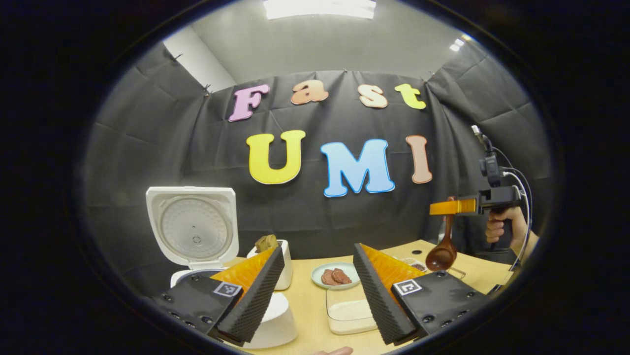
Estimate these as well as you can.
(1) Work out how far point (x=354, y=160) is from the camera's viewpoint.
(1) 31.8 inches
(2) 18.5 inches
(3) 10.8 inches
(4) 6.3 inches
Solution: (1)
(2) 50 inches — is point (x=352, y=233) closer than that to the camera?
(1) Yes
(2) No
Solution: (1)
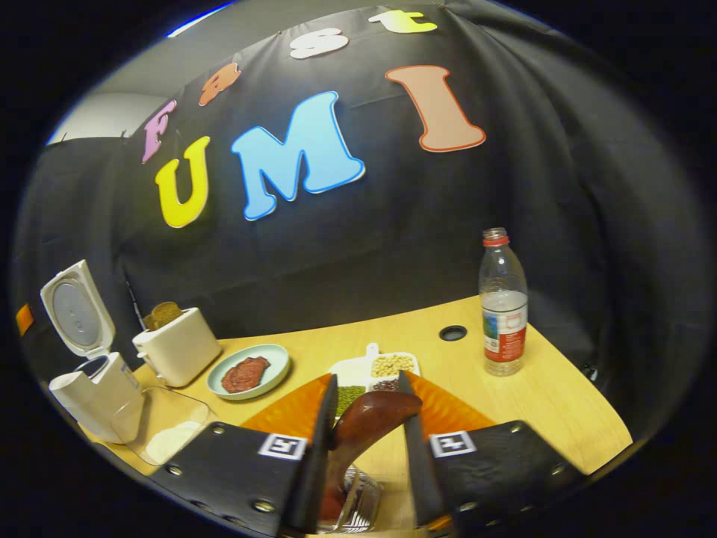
(3) Work out how far point (x=161, y=264) is from the camera's viewpoint.
(1) 27.6 inches
(2) 46.2 inches
Solution: (1)
(4) 1.6 inches — is point (x=313, y=429) closer than that to the camera?
(1) No
(2) Yes
Solution: (1)
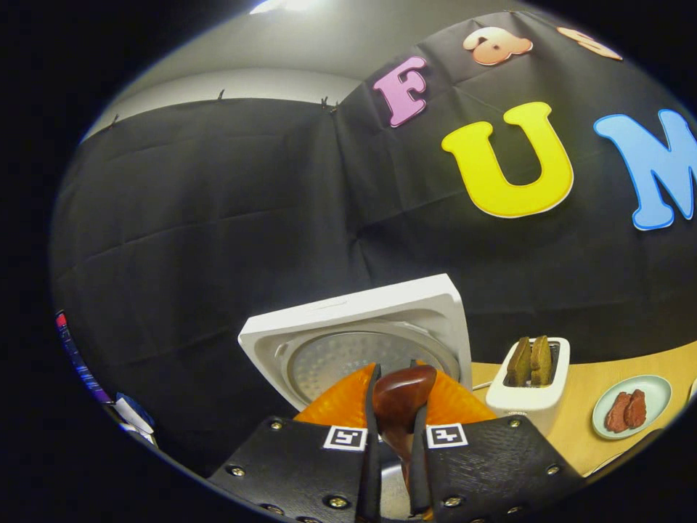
(5) Work out how far point (x=422, y=91) is from the camera's viewpoint.
(1) 14.9 inches
(2) 21.7 inches
Solution: (2)
(6) 83 inches — is point (x=292, y=233) closer than that to the camera?
(1) No
(2) Yes
Solution: (2)
